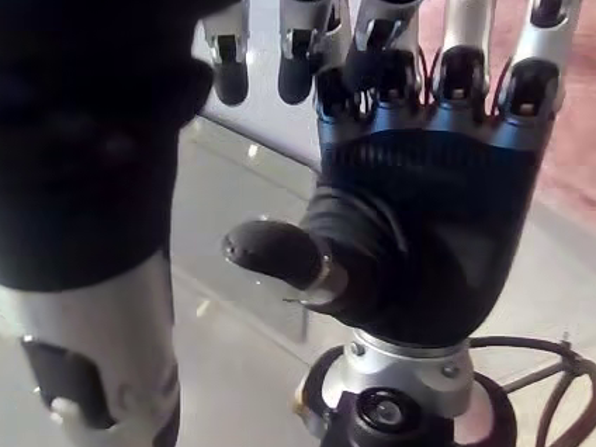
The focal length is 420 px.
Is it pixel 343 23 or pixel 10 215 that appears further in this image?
pixel 343 23

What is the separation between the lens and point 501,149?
160 mm

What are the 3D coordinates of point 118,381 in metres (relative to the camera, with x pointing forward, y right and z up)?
(0.064, -0.028, -0.025)

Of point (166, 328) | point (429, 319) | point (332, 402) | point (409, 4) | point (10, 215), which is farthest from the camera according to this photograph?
point (332, 402)

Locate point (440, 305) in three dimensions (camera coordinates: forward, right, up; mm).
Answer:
(187, 57, -33)

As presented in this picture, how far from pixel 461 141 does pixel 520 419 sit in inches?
16.61

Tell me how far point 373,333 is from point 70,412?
15.4 centimetres

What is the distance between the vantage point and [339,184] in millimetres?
174

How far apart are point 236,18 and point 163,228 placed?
106 mm

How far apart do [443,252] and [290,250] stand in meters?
0.08

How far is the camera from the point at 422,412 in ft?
0.69

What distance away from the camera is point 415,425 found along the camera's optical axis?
0.679 feet

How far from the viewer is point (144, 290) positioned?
2.38 inches

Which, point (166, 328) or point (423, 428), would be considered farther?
point (423, 428)

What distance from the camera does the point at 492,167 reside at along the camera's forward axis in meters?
0.16

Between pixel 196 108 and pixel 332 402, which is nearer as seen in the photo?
pixel 196 108

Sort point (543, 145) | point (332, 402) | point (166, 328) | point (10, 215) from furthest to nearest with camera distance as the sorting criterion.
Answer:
point (332, 402) > point (543, 145) > point (166, 328) > point (10, 215)

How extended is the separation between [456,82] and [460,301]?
3.42 inches

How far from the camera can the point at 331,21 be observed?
5.97 inches

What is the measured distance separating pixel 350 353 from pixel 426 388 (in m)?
0.04

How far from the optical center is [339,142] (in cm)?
17.2

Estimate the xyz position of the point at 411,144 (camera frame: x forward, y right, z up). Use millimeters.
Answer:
(167, 42, 30)

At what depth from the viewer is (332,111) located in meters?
0.17
